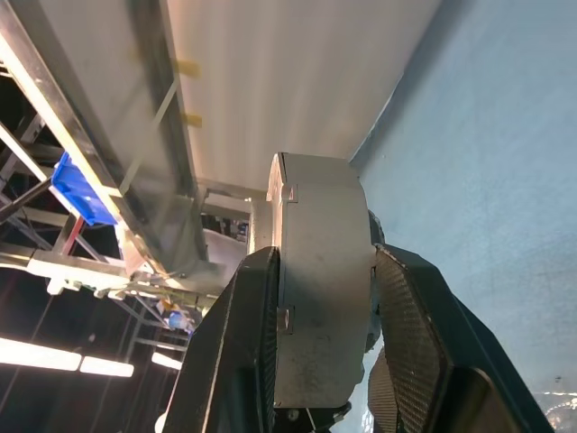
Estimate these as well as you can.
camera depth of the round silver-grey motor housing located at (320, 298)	9.2 centimetres
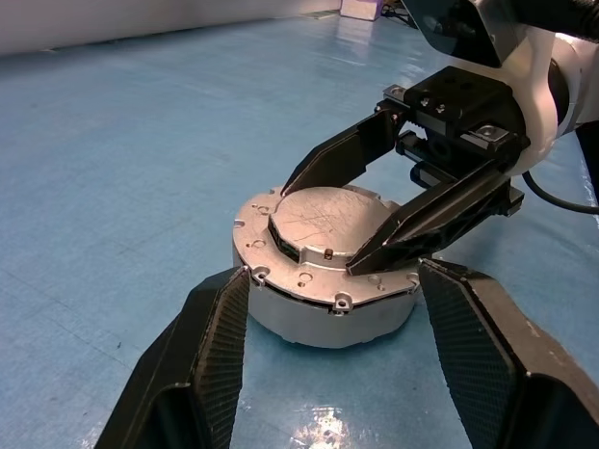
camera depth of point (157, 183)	25.9 centimetres
